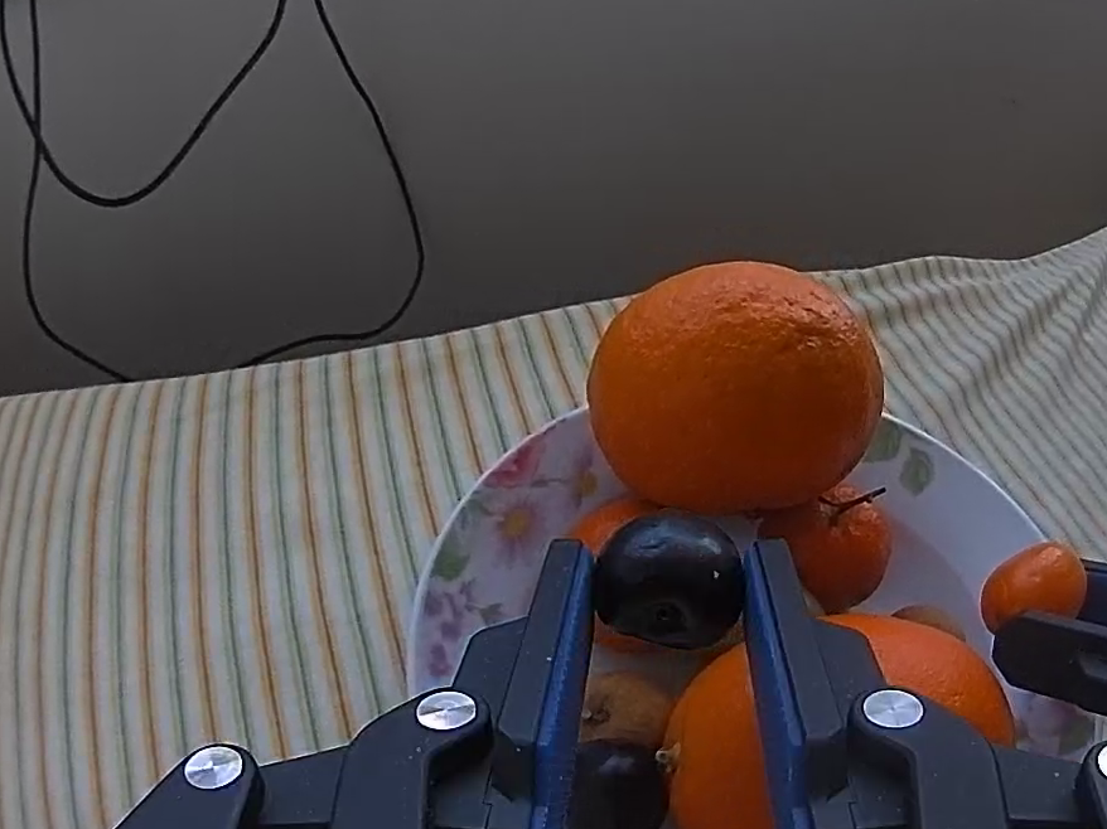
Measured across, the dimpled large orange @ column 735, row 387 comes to 7 centimetres.
